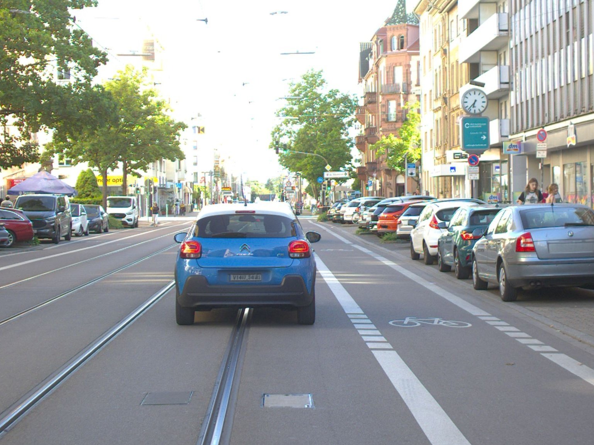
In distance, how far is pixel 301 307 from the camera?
15.2 metres

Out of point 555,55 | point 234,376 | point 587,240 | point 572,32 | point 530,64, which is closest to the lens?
point 234,376

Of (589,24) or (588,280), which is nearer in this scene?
(588,280)

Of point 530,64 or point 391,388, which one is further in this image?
point 530,64

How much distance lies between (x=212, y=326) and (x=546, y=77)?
47.9 metres

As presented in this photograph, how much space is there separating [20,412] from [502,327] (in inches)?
321

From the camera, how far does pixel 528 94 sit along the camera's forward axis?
6659cm

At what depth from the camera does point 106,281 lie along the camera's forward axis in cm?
2563

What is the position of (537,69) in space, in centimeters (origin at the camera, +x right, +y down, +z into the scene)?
(1164, -740, 6400)

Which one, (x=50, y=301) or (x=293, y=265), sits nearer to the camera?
(x=293, y=265)

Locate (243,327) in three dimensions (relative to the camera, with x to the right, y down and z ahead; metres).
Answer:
(-0.64, 1.25, 15.82)

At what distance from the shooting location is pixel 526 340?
14.9 m

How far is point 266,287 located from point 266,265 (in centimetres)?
26

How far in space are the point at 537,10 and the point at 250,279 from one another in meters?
51.5

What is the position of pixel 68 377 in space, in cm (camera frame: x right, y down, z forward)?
(-199, 135, 1153)

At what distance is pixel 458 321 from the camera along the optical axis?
16935mm

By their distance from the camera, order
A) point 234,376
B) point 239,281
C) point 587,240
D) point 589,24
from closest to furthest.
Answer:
point 234,376, point 239,281, point 587,240, point 589,24

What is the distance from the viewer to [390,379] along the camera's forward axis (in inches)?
451

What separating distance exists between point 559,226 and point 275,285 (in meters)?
6.01

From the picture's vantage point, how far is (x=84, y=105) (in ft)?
156

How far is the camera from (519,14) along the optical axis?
225 ft

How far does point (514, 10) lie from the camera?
241ft

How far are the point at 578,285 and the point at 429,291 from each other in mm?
3743
